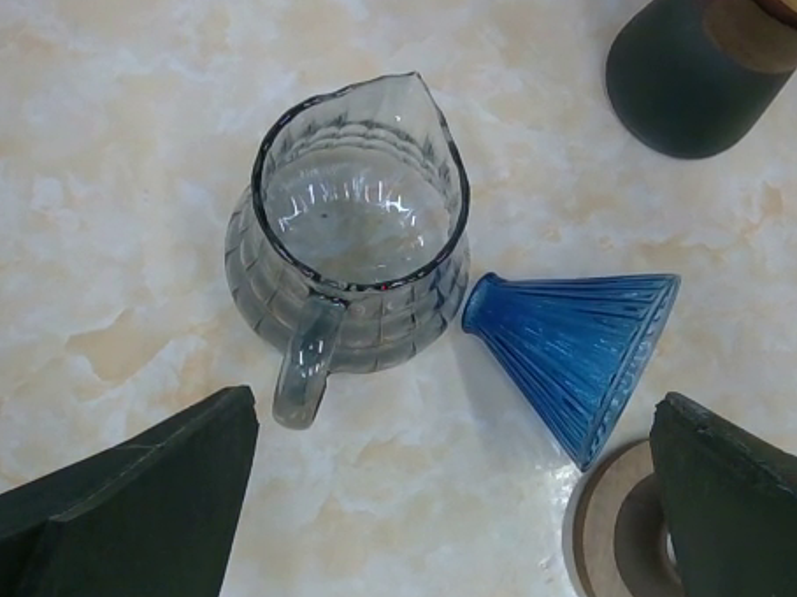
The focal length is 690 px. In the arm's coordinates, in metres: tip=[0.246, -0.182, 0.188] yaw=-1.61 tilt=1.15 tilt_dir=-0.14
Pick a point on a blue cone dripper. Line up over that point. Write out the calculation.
Blue cone dripper: at (573, 343)
Spot straight below the gripper: (370, 463)
Gap right in the image ~ 0.075 m
Gap up in the image ~ 0.045 m
Image right, in the arm's axes = (cos(yaw), sin(yaw)) = (cos(-1.61), sin(-1.61)) = (-0.039, -0.999)
Image up, in the arm's axes = (-sin(yaw), cos(yaw)) = (0.999, -0.039)
Move = gap right * image right + gap up * image up = 0.075 * (-0.039, -0.999) + 0.045 * (0.999, -0.039) = (0.042, -0.077) m
Target = tip + move = (0.246, -0.182) + (0.042, -0.077) = (0.288, -0.259) m
Length of the move = sqrt(0.042**2 + (-0.077)**2) = 0.088 m
Already lined up (within 0.02 m)? 0.088 >= 0.02, so no
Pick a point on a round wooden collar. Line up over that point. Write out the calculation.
Round wooden collar: at (620, 557)
Spot straight below the gripper: (370, 463)
Gap right in the image ~ 0.114 m
Gap up in the image ~ -0.042 m
Image right, in the arm's axes = (cos(yaw), sin(yaw)) = (cos(-1.61), sin(-1.61)) = (-0.039, -0.999)
Image up, in the arm's axes = (-sin(yaw), cos(yaw)) = (0.999, -0.039)
Move = gap right * image right + gap up * image up = 0.114 * (-0.039, -0.999) + (-0.042) * (0.999, -0.039) = (-0.046, -0.112) m
Target = tip + move = (0.246, -0.182) + (-0.046, -0.112) = (0.200, -0.294) m
Length of the move = sqrt((-0.046)**2 + (-0.112)**2) = 0.121 m
Already lined up (within 0.02 m)? 0.121 >= 0.02, so no
